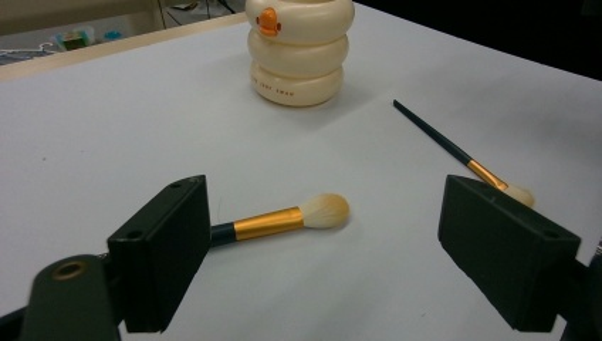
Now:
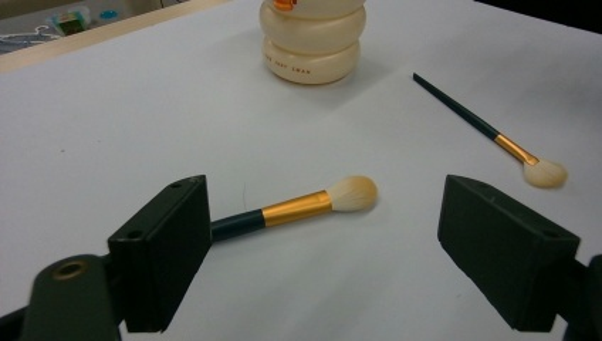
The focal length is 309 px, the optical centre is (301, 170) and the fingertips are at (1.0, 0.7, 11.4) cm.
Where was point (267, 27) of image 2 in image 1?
[254, 51]
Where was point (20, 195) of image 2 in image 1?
out of view
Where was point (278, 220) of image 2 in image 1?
[250, 235]
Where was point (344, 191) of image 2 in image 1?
[316, 207]
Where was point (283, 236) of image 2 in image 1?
[254, 250]
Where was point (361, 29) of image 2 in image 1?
[343, 56]
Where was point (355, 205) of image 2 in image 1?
[327, 222]
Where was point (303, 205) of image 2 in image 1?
[274, 220]
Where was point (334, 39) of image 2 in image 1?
[317, 64]
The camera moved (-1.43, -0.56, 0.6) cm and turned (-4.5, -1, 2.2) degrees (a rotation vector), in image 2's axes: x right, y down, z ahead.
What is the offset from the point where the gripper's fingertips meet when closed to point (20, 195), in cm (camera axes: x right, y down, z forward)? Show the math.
In image 1: out of view, so can't triangulate
Depth by eye ≈ 21.6 cm
Right of the camera ≈ -19.8 cm
Down from the camera ≈ 1.7 cm
From the fingertips = (right, down, depth) − fingertips = (-19.8, 1.7, 21.6) − (1.0, 0.7, 11.4) = (-20.8, 1.0, 10.2) cm
Would the fingertips close on that exact spot? no
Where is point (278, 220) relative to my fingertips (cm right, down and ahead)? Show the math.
In image 1: (250, 235)
Lens distortion: small
Corrected for the turn = (250, 235) rotated by (4.5, 1, -2.2) degrees = (258, 212)
Shift in x = 258 − 278 = -20 px
Pixels from centre = 258 − 301 = -43 px
Depth = (focal length × move right − pixels from centre × move ahead) ÷ shift = (309 × (-1.43) − (-43) × 0.6) ÷ (-20) = (-441.87 − (-25.8)) ÷ (-20) = -416.07 ÷ (-20) = 20.8 cm
Right of the camera = (x − centre x) × depth ÷ focal length = (278 − 301) × 20.8 ÷ 309 = -1.5 cm
Down from the camera = (y − centre y) × depth ÷ focal length = (220 − 170) × 20.8 ÷ 309 = 3.4 cm
From the fingertips = (right, down, depth) − fingertips = (-1.5, 3.4, 20.8) − (1.0, 0.7, 11.4) = (-2.5, 2.7, 9.4) cm
Would the fingertips close on that exact spot? no
